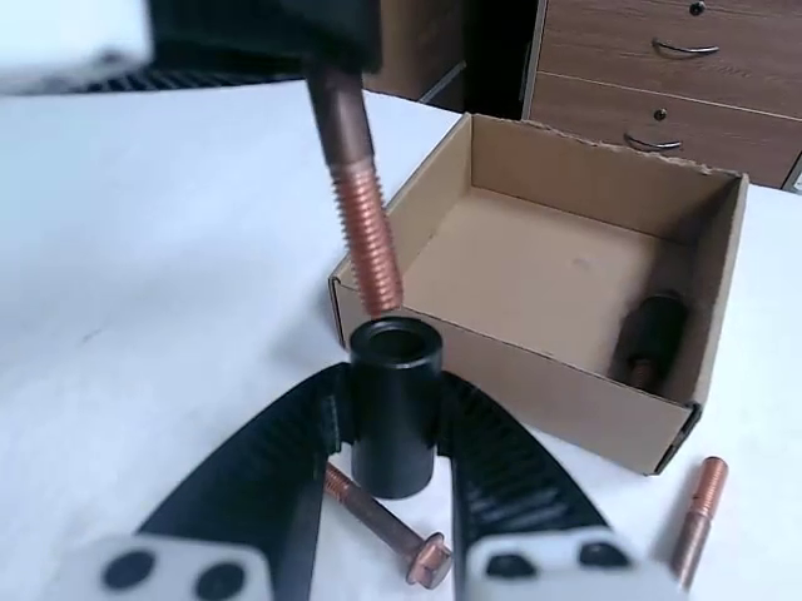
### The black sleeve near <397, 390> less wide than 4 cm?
Yes

